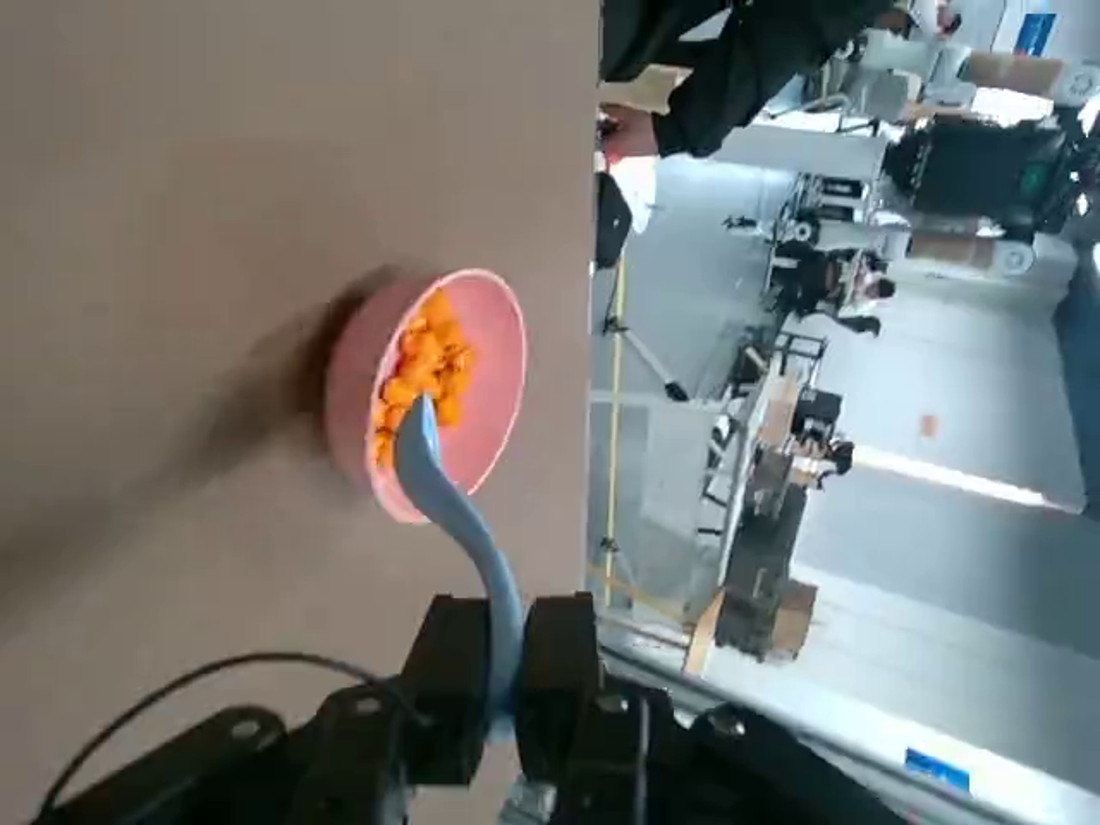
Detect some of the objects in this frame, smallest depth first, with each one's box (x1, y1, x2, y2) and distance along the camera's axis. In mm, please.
pink bowl: [325, 270, 526, 522], 300 mm
orange food piece: [382, 376, 418, 407], 364 mm
orange food piece: [371, 430, 394, 469], 365 mm
orange food piece: [399, 328, 443, 358], 370 mm
orange food piece: [421, 289, 454, 328], 373 mm
orange food piece: [397, 356, 438, 392], 375 mm
orange food piece: [431, 321, 468, 352], 386 mm
orange food piece: [447, 345, 476, 373], 398 mm
orange food piece: [440, 368, 473, 395], 400 mm
orange food piece: [437, 395, 462, 426], 402 mm

